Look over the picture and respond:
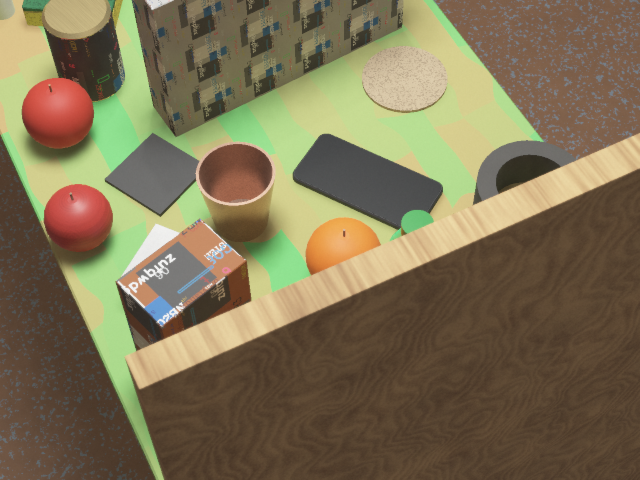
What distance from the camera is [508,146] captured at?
1227mm

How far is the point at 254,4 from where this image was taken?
121.5 centimetres

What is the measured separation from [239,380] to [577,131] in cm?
187.9

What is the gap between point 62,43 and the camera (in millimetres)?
1251

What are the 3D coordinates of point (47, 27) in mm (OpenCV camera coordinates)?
(-289, -225, 1250)

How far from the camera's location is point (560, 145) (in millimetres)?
2359

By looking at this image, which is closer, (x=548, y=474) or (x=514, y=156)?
(x=548, y=474)

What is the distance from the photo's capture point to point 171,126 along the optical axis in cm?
129.5

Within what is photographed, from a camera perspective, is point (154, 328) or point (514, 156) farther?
point (514, 156)

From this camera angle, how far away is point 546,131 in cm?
238.0

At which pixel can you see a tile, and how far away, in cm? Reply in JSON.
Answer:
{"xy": [155, 174], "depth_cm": 126.7}

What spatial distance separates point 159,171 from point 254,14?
0.197 metres

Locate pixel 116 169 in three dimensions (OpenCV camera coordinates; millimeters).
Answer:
(-220, -76, 1272)

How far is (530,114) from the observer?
2405 mm

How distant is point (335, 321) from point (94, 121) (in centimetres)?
77.4

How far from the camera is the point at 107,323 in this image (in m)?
1.171

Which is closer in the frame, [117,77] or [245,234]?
[245,234]

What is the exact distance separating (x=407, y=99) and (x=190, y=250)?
15.49 inches

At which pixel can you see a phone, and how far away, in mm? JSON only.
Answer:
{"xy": [365, 181], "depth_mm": 1254}
